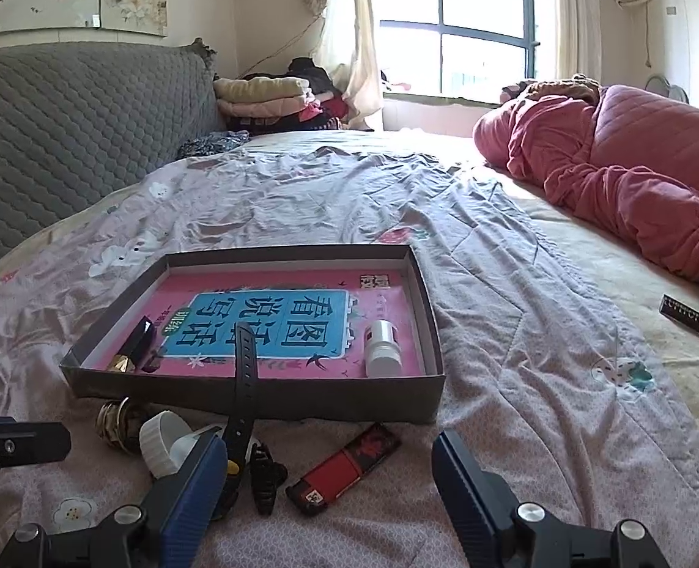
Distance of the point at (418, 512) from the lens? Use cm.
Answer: 17.9cm
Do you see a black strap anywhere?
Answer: yes
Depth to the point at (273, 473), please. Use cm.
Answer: 19.5cm
